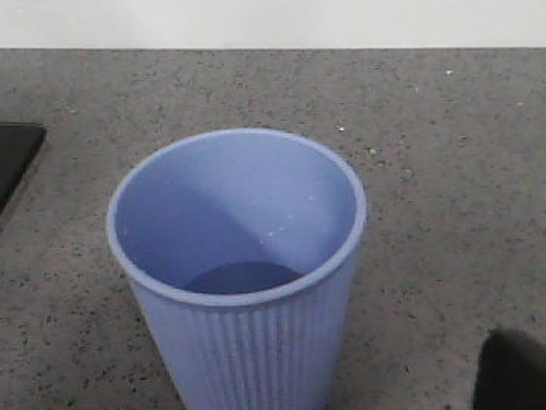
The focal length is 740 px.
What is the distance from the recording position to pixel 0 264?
370 mm

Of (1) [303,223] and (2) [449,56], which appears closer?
(1) [303,223]

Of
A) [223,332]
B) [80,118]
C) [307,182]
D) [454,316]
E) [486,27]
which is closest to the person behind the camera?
[223,332]

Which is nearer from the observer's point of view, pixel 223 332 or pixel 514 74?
pixel 223 332

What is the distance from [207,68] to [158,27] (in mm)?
55

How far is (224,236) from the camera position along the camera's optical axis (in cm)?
28.6

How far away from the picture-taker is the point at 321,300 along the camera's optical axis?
21.8 cm

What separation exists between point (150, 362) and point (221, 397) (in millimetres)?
83

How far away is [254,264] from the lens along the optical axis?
0.971 feet

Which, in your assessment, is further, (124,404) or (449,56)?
(449,56)

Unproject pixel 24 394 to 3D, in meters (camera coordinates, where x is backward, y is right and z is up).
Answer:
(-0.310, -0.105, -0.080)

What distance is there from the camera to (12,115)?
18.49 inches

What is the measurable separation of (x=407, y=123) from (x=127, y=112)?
0.173 m

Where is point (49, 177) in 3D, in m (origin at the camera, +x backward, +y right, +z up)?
(-0.422, -0.130, 0.016)

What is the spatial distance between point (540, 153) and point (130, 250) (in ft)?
0.856

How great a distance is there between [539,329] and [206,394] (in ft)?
0.509

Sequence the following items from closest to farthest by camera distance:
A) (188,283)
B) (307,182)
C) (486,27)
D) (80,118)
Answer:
1. (307,182)
2. (188,283)
3. (80,118)
4. (486,27)

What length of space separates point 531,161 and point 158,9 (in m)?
0.265

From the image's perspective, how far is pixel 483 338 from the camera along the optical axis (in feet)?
1.057

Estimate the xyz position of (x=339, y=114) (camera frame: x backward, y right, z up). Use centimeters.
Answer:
(-44.9, 4.0, 5.5)

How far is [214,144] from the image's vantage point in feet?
0.863

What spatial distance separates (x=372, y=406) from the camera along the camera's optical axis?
29.9cm

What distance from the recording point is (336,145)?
0.428 metres
